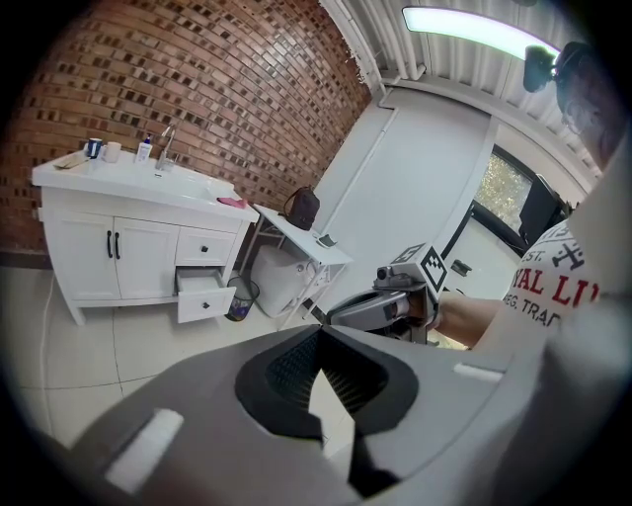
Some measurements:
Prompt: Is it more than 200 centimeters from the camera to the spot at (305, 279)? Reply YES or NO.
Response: NO.

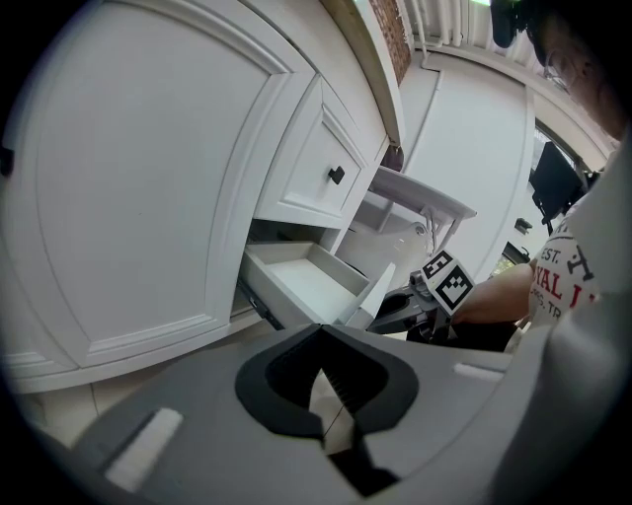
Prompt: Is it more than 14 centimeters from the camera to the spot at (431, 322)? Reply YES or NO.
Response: YES.

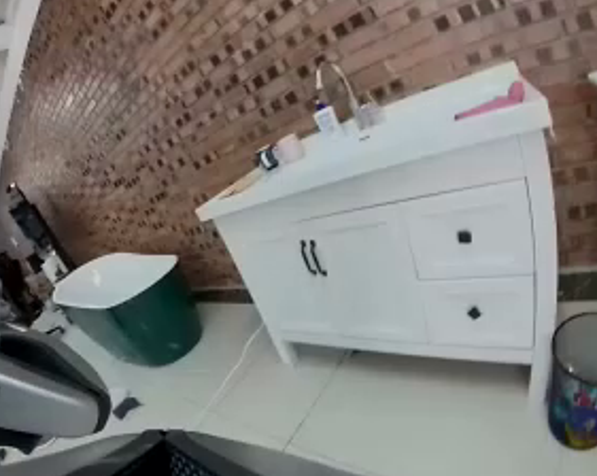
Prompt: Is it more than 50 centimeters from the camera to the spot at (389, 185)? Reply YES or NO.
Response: YES.

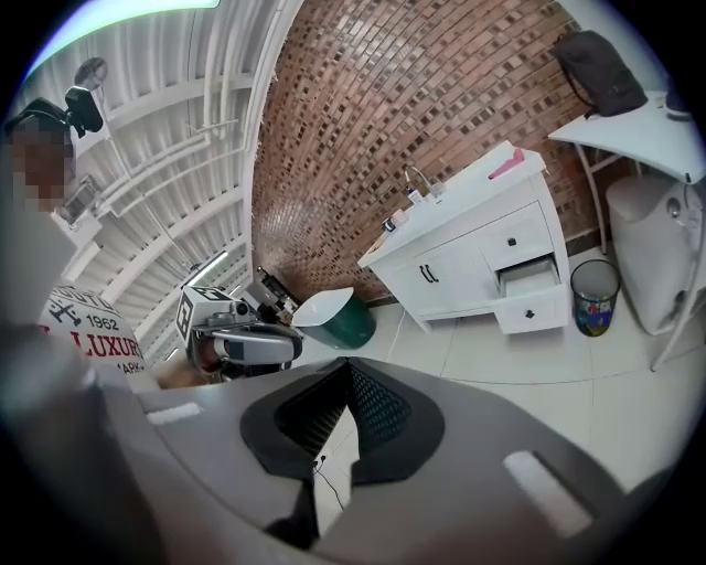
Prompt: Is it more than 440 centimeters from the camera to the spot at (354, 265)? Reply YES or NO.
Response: NO.

